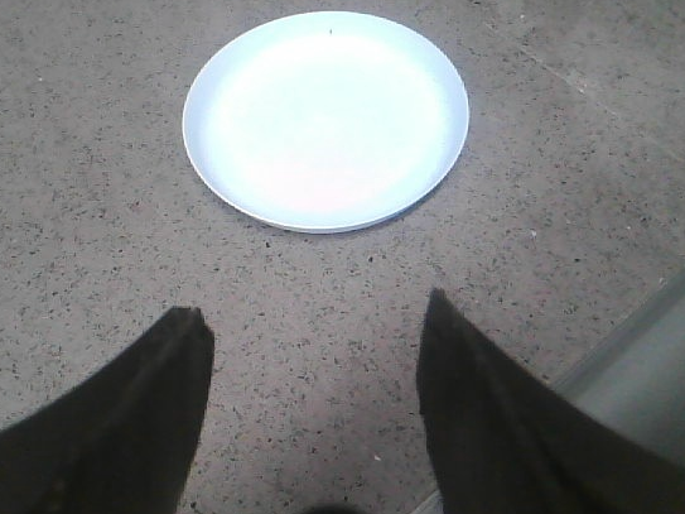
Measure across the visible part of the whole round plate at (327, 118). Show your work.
Physical size ≈ 18.0 cm
Edges: (183, 121), (467, 121)
Apparent size = 467 − 183 = 284 px
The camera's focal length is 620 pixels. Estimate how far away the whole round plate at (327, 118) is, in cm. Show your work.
Distance = focal length × physical size ÷ apparent size = 620 × 18.0 ÷ 284 = 39.3 cm
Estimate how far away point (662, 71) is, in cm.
42.2
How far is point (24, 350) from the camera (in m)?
0.340
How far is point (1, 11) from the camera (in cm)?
50.3
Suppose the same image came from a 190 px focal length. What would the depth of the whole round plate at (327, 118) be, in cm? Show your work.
Distance = focal length × physical size ÷ apparent size = 190 × 18.0 ÷ 284 = 12.0 cm
